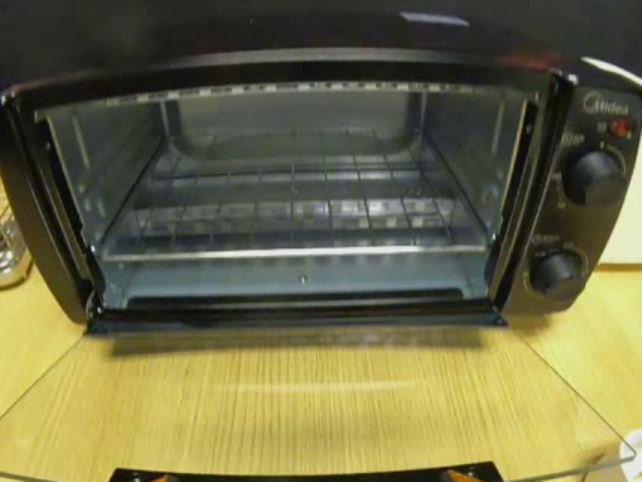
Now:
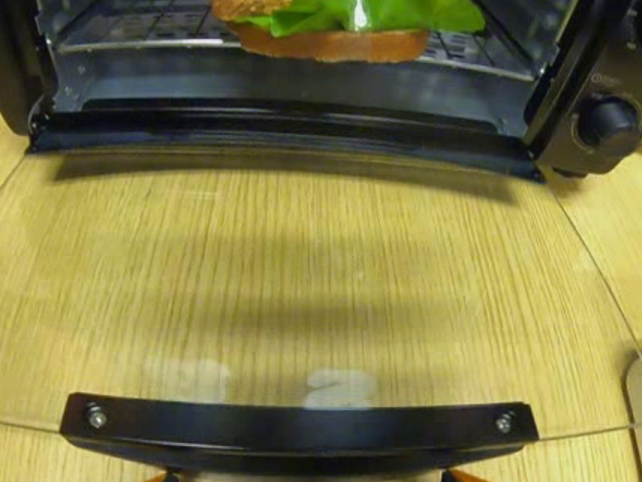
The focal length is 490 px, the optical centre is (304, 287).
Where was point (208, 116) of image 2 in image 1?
[229, 309]
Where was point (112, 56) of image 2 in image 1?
[147, 264]
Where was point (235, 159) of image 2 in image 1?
[254, 337]
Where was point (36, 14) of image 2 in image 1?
[80, 227]
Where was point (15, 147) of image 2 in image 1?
[73, 329]
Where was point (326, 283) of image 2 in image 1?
[330, 437]
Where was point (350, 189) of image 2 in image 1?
[347, 356]
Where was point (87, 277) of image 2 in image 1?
[145, 439]
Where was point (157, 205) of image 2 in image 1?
[195, 380]
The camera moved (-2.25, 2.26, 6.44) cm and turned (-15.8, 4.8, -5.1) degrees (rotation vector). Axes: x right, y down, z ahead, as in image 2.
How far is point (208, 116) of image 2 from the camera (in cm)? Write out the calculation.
Match in image 1: (229, 309)
Lens distortion: too large to triangulate
Depth by eye: about 21.8 cm
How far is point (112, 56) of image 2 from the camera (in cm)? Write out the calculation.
Match in image 1: (147, 264)
Lens distortion: too large to triangulate
Depth by eye: about 21.4 cm
